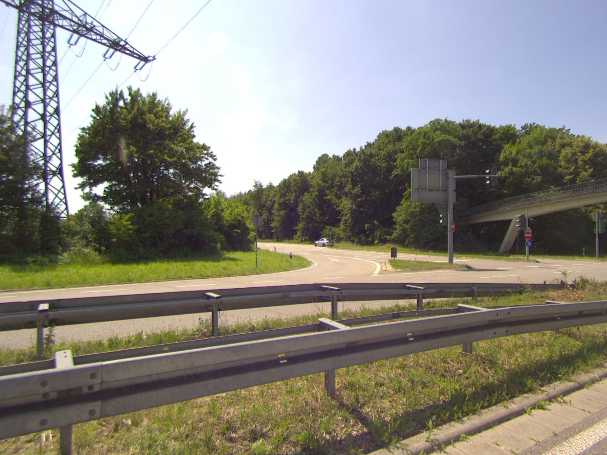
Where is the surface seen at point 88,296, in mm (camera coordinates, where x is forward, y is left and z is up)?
(9644, 5693, -1754)

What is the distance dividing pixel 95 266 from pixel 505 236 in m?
47.2

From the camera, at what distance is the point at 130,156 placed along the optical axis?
26.5m

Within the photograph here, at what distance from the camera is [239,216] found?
36.4 meters

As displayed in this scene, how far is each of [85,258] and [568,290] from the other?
20.0 meters

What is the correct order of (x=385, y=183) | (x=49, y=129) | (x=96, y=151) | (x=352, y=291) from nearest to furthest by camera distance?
1. (x=352, y=291)
2. (x=96, y=151)
3. (x=49, y=129)
4. (x=385, y=183)

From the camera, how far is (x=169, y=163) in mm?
27483

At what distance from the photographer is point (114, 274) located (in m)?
14.7

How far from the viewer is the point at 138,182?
77.3 feet

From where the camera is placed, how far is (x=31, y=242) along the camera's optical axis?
19252 millimetres

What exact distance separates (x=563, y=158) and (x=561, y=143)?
2.97 meters

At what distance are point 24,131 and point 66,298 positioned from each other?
621 inches

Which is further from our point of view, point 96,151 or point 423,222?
point 423,222

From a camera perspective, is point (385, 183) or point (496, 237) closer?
point (496, 237)

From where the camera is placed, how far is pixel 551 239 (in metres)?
47.8

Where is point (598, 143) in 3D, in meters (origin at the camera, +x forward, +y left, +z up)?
(51.86, -39.58, 10.88)

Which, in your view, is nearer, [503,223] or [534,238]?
[534,238]

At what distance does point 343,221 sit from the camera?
77.4m

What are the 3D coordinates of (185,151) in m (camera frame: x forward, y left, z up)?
(26.04, 8.33, 5.14)

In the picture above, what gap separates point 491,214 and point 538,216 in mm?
5147

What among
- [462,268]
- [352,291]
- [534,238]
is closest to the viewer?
[352,291]

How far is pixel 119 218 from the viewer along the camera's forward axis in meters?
20.1

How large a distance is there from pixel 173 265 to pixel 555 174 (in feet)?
182
